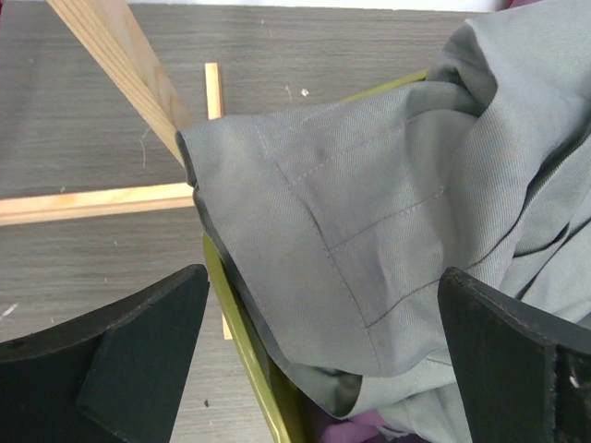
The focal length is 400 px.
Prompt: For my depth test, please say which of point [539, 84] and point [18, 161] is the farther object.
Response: Point [18, 161]

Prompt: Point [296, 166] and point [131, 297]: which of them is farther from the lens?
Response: Point [296, 166]

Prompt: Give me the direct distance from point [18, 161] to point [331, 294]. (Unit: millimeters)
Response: 387mm

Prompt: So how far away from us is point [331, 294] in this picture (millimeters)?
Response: 180mm

